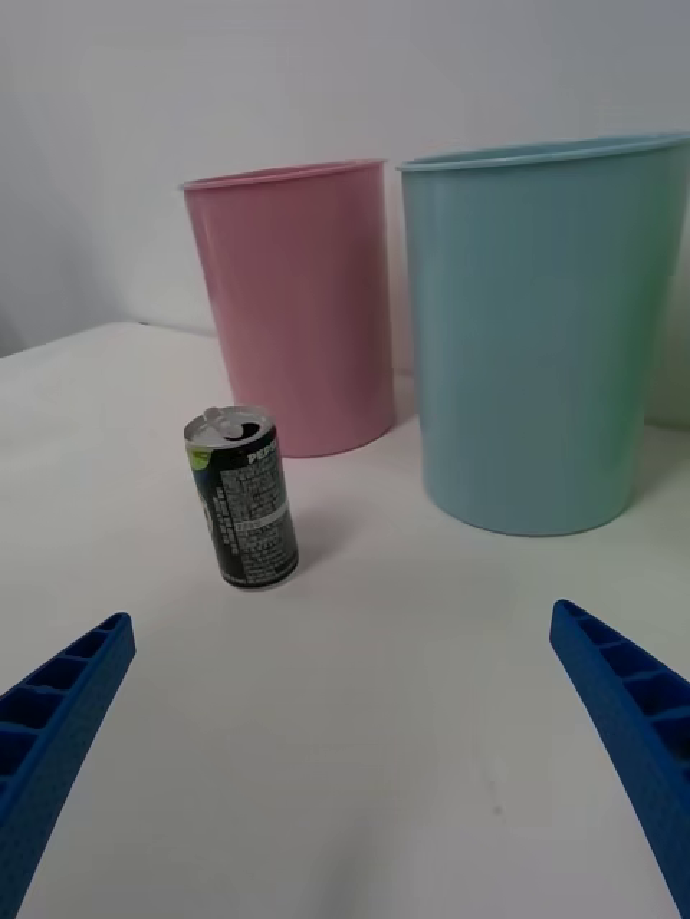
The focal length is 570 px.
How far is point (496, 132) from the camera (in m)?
0.462
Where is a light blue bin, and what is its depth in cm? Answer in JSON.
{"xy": [546, 330], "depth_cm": 29.5}
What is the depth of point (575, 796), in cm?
22.4
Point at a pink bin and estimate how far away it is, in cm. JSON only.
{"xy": [296, 302], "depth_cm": 42.5}
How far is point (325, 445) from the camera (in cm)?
48.7
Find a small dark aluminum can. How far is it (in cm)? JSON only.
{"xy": [242, 496], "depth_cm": 31.7}
